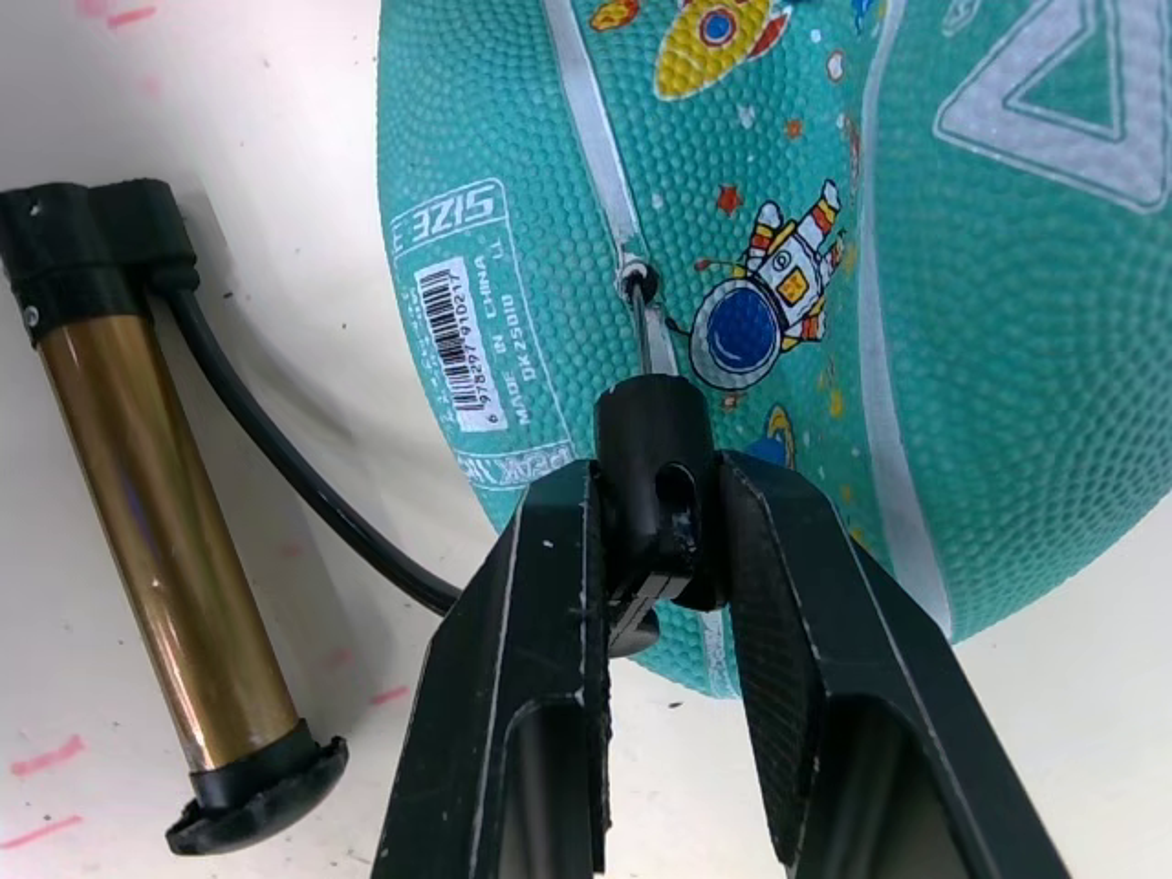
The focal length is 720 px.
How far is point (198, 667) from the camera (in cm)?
19.3
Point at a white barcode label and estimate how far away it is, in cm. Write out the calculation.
Location: (445, 293)
Endpoints: (438, 264), (481, 431)
Size in pixels = √((481 − 438)² + (431 − 264)²) = 172 px
Real size ≈ 3.2 cm
Distance = focal length × real size / size in pixels = 720 × 3.2 / 172 = 13.4 cm
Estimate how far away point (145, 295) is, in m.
0.20
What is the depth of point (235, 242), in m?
0.22
